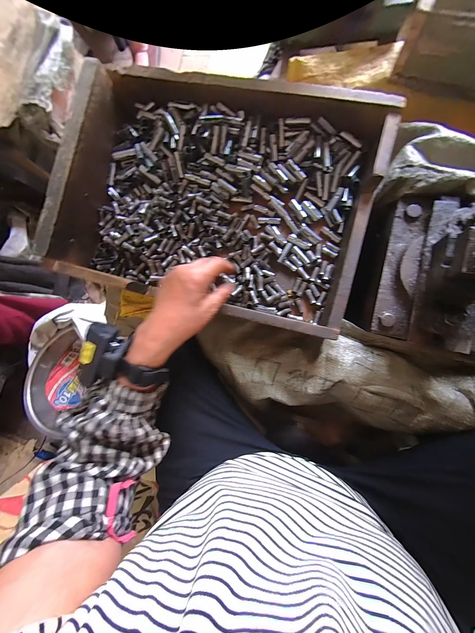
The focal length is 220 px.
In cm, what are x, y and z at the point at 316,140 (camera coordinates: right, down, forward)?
(12.3, -27.4, 34.8)

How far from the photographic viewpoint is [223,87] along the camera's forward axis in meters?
0.33

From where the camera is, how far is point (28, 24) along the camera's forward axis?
53.9 cm

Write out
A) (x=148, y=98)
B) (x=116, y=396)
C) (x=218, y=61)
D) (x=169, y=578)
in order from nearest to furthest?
1. (x=169, y=578)
2. (x=116, y=396)
3. (x=148, y=98)
4. (x=218, y=61)

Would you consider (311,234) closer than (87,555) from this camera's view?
No

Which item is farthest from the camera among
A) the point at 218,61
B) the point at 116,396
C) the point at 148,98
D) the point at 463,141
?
the point at 218,61

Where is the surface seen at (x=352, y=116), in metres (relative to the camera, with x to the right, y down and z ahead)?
(0.166, -0.289, 0.323)

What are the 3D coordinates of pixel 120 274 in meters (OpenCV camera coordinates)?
(-0.212, -0.076, 0.406)

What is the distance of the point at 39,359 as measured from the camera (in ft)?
2.12

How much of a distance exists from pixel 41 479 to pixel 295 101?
0.57m

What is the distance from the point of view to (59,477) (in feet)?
0.76

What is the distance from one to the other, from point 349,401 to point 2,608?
40.7 centimetres

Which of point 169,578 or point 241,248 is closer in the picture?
point 169,578

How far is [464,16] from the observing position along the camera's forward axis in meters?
0.30

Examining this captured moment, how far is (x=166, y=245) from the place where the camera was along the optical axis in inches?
15.02

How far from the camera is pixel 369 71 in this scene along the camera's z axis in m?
0.41

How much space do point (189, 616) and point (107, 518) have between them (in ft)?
0.39

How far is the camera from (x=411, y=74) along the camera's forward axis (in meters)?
0.39

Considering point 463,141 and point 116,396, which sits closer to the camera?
point 116,396

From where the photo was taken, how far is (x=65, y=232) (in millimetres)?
345

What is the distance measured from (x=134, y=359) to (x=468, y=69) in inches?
25.25

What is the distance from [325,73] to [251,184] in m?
0.27

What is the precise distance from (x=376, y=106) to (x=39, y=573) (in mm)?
607
